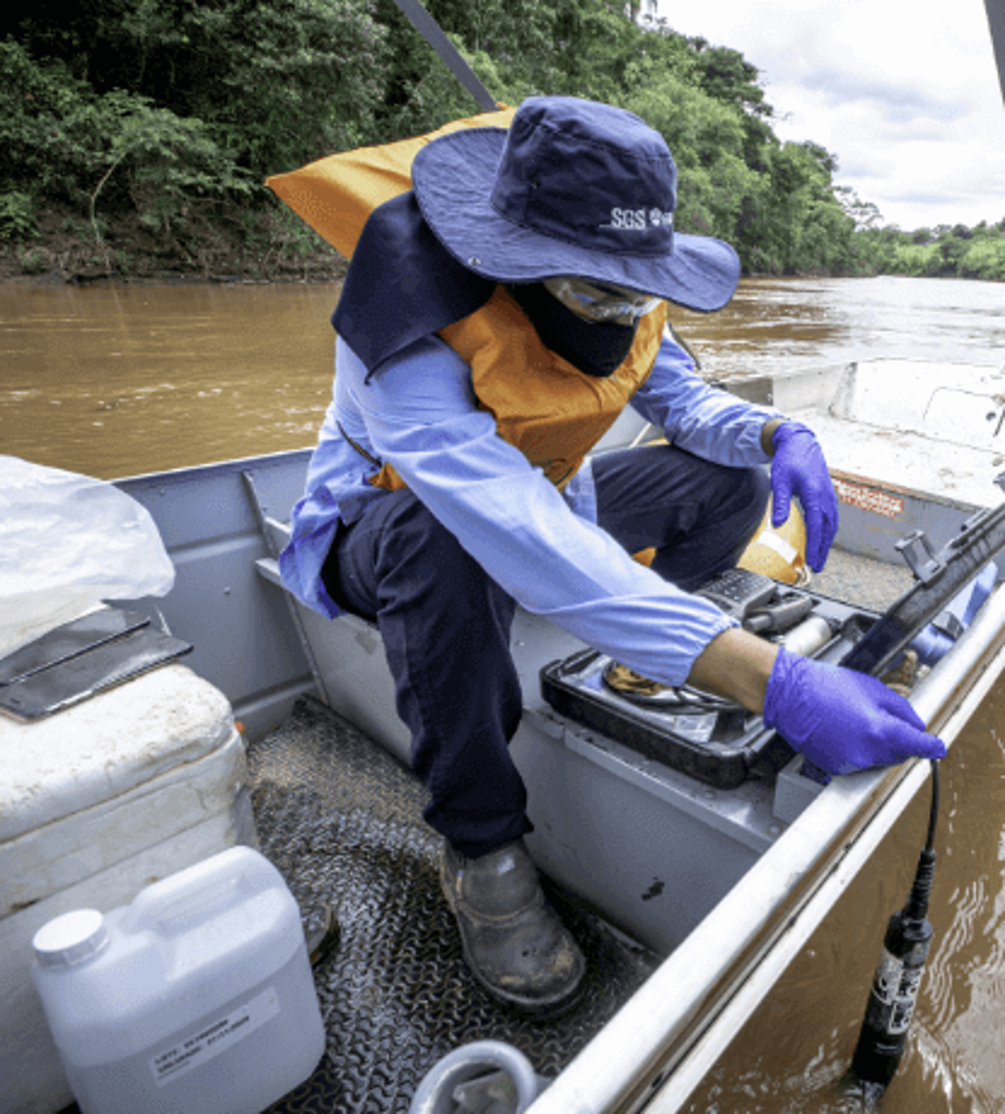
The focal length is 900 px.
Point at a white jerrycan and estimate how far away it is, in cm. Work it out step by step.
Location: (184, 994)
Edges: (51, 1030), (308, 960)
Size in pixels = sqrt((308 - 51)^2 + (1030 - 960)^2) = 266 px
Physical size: about 22.8 cm
Distance from the camera = focal length * physical size / size in pixels = 900 * 22.8 / 266 = 77.1 cm
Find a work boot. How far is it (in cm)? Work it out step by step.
Location: (513, 931)
Edges: (448, 844), (559, 1013)
Size in pixels = sqrt((559 - 448)^2 + (1013 - 844)^2) = 202 px
Physical size: about 21.9 cm
Distance from the camera = focal length * physical size / size in pixels = 900 * 21.9 / 202 = 97.6 cm
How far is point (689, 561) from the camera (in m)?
1.35
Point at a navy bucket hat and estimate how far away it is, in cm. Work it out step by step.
Location: (568, 204)
Edges: (416, 155), (738, 259)
Size in pixels = sqrt((738 - 416)^2 + (259 - 155)^2) = 338 px
Physical size: about 31.5 cm
Distance from the camera = focal length * physical size / size in pixels = 900 * 31.5 / 338 = 83.9 cm
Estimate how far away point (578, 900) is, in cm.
111.8
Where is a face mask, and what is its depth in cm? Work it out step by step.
Location: (576, 332)
Edges: (508, 291), (624, 361)
Size in pixels = sqrt((624 - 508)^2 + (361 - 291)^2) = 135 px
Physical size: about 14.7 cm
Distance from the camera = focal length * physical size / size in pixels = 900 * 14.7 / 135 = 98.0 cm
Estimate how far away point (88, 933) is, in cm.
73.2
